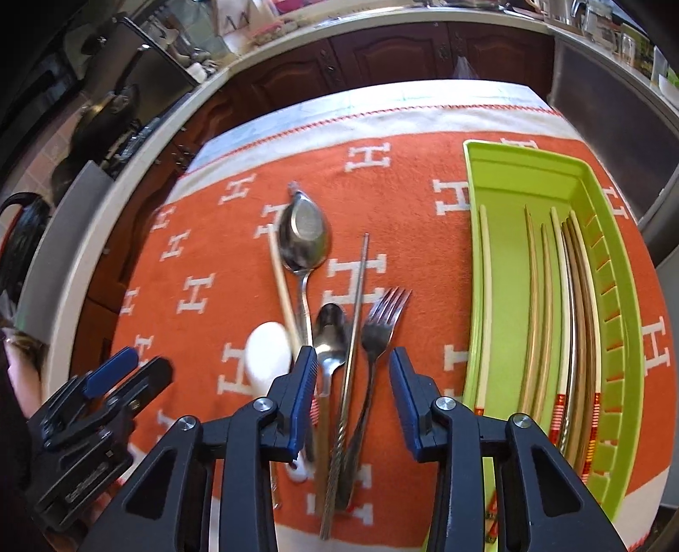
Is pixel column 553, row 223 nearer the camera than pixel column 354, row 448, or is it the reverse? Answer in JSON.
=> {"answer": "pixel column 354, row 448"}
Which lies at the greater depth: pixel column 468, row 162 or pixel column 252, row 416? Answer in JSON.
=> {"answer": "pixel column 468, row 162"}
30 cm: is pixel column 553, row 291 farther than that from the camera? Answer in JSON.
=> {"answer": false}
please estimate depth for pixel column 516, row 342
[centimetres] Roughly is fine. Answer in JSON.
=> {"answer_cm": 14}
